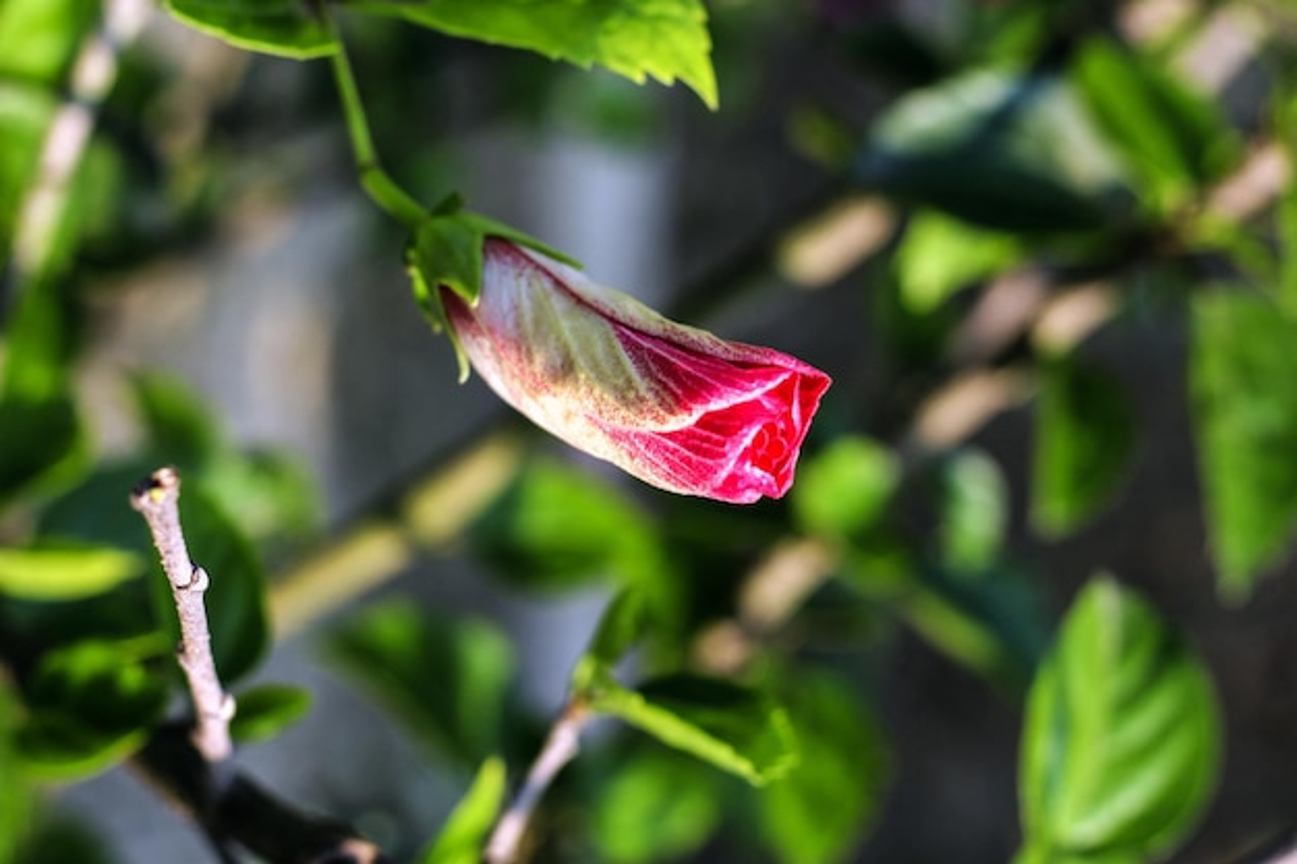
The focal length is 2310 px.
### From where this photo was taken, how far away is the green stem at pixel (367, 150)?
(A) 40.0 cm (B) 28.3 cm
A

### Determine whether the red and white flower at pixel (637, 380) is narrower than 1 cm.
(A) Yes (B) No
B

### I'm curious how wide the green stem at pixel (367, 150) is. (Unit: centimeters)
0.3 cm

### Check the length of the dry stick at pixel (189, 612).
(A) 9.1 cm (B) 4.4 cm
B

### Length of the straight line joining the green stem at pixel (367, 150) and the dry stick at pixel (189, 612)?
(A) 9.6 cm (B) 37.0 cm (C) 18.8 cm
A

